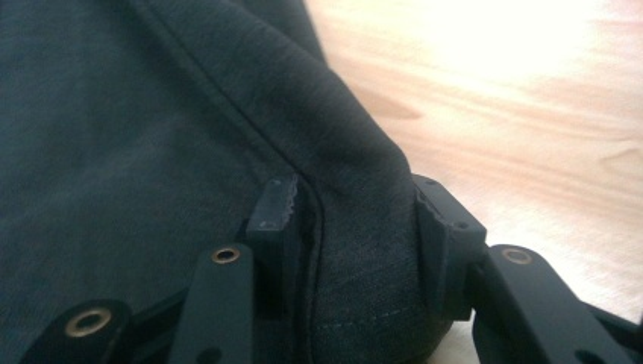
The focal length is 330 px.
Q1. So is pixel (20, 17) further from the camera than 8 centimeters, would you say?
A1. Yes.

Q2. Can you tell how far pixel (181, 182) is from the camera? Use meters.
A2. 0.108 meters.

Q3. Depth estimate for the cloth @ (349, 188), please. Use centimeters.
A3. 9.5 centimeters.

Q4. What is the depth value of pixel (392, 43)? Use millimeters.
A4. 139 millimeters.

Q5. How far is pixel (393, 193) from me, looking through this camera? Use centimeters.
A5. 9.1 centimeters.

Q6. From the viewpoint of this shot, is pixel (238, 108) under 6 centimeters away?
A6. No.

